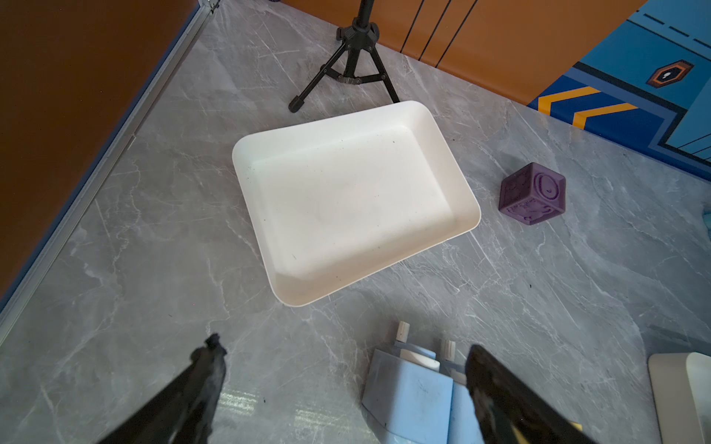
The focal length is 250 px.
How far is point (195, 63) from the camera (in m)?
0.347
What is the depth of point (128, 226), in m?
0.267
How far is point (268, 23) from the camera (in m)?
0.397
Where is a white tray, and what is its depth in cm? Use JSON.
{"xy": [356, 191], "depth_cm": 33.6}
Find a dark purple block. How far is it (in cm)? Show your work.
Pixel: (531, 198)
Endpoints: (531, 224), (533, 162)
Span in the image = √((533 - 531)² + (224 - 162)²) = 62 px
Actual span ≈ 8.6 cm
Distance = focal length · actual span / span in the image = 250 · 8.6 / 62 = 34.7 cm
